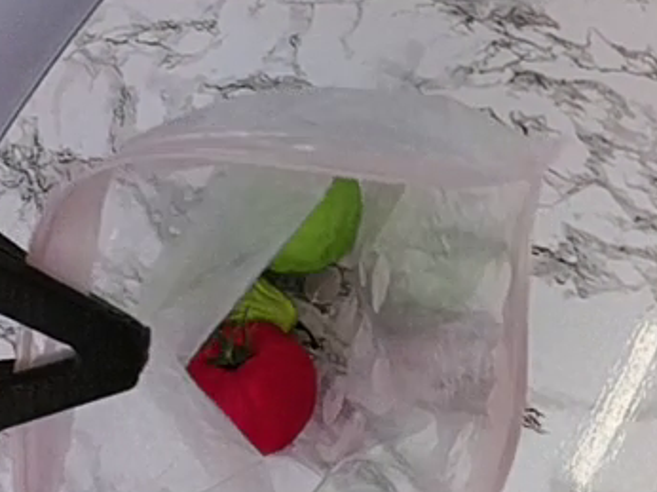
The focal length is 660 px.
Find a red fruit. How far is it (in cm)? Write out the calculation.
Position in the image: (251, 369)
Edge pixels: (227, 413), (297, 343)
Size in pixels = √((297 - 227)² + (413 - 343)²) = 99 px
Actual size ≈ 5.2 cm
Distance = focal length × actual size / size in pixels = 660 × 5.2 / 99 = 34.7 cm
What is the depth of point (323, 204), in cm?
37.1
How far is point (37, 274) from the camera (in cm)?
12.5
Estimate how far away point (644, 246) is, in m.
0.38
